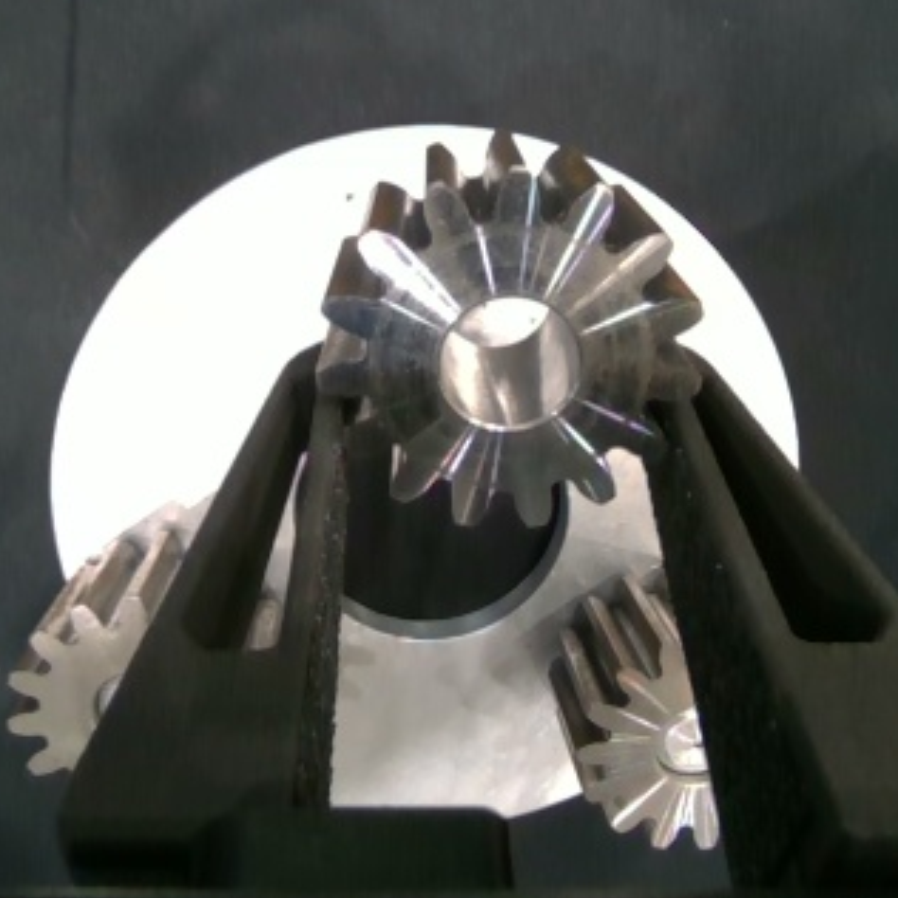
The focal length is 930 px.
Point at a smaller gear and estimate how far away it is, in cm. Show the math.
Location: (623, 672)
Edges: (601, 598), (660, 847)
Apparent size = √((660 - 601)² + (847 - 598)²) = 256 px
Actual size ≈ 4.3 cm
Depth = focal length × actual size / apparent size = 930 × 4.3 / 256 = 15.6 cm
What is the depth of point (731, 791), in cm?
8.5
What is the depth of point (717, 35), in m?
0.157
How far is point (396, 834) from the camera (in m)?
0.060
